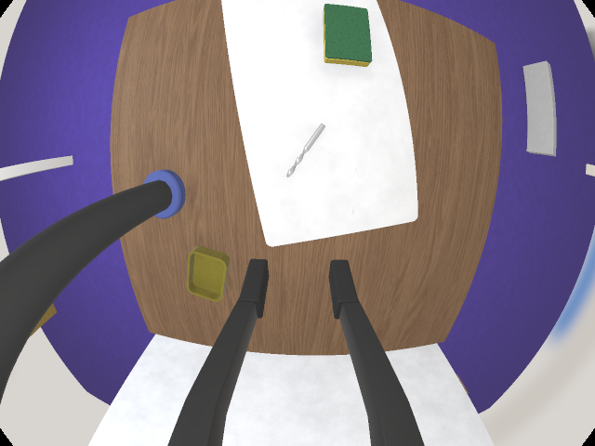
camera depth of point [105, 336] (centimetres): 153.0
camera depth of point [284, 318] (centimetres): 45.2
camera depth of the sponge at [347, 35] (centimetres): 26.4
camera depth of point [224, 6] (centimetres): 26.2
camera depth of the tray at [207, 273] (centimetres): 41.8
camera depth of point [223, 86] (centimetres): 31.8
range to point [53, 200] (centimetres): 109.8
